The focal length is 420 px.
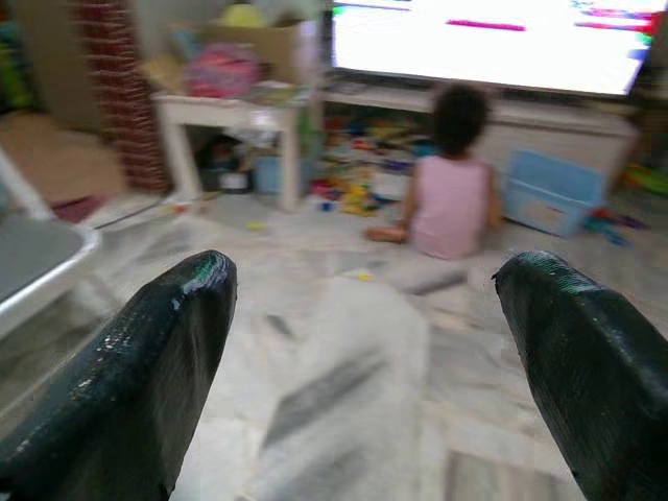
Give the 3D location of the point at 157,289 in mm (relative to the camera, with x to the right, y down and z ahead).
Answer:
(-30, 7, 72)

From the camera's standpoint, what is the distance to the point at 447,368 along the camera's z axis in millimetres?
1007

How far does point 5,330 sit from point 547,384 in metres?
0.753

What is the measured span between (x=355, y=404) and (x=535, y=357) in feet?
2.971

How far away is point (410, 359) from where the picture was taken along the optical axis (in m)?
1.026

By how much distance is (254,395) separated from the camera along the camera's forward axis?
941mm

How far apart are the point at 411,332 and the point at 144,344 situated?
1079 mm

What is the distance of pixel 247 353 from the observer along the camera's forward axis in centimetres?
102.9

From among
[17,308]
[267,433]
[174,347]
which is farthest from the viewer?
[267,433]

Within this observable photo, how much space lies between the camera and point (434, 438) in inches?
34.45

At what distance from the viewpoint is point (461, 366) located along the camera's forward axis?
101.3 centimetres

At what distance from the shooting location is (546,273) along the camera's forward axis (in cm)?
8.4

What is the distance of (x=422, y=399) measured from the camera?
0.941 meters

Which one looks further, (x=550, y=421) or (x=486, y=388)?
(x=486, y=388)

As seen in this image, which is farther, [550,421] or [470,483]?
[470,483]

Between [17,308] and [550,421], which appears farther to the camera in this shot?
[17,308]

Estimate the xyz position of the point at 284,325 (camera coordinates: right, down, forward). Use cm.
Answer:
(-13.0, 20.8, 110.4)

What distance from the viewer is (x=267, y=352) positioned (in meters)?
1.033

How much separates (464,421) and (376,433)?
0.644 ft

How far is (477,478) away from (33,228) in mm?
986

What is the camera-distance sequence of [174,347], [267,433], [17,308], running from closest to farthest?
1. [174,347]
2. [17,308]
3. [267,433]

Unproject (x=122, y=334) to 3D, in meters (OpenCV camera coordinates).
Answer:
(-0.031, 0.013, 0.062)

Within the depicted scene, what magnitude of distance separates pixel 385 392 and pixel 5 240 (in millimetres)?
821
